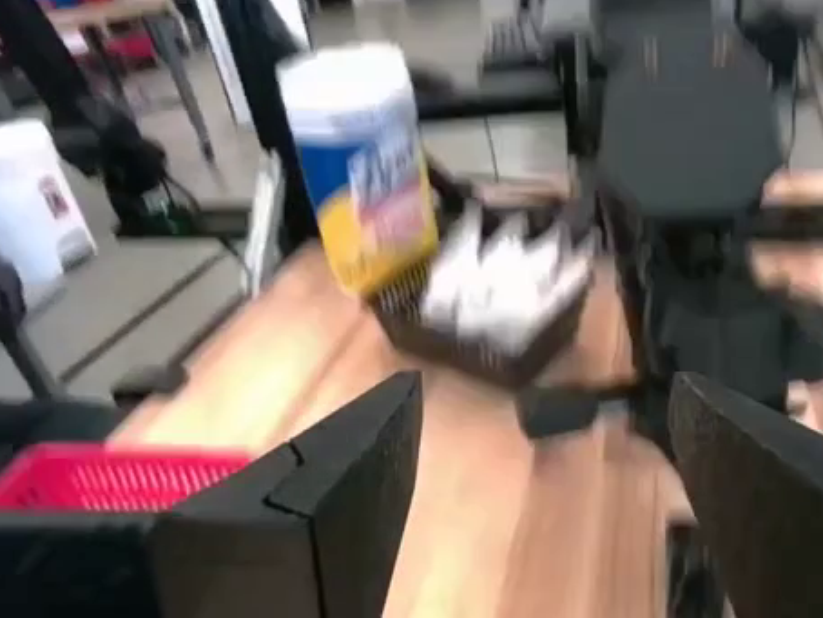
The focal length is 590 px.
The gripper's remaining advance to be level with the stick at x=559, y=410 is 135 millimetres.
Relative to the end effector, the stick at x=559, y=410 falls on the right.
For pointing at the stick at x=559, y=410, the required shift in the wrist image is down.
